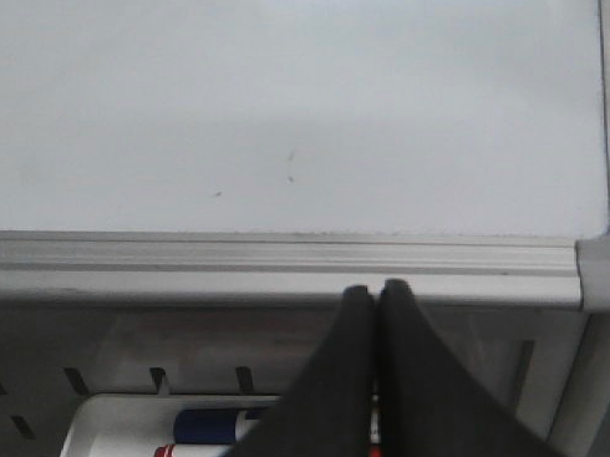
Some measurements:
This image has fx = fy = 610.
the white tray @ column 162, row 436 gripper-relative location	left by 10.4cm / down by 15.8cm / forward by 13.5cm
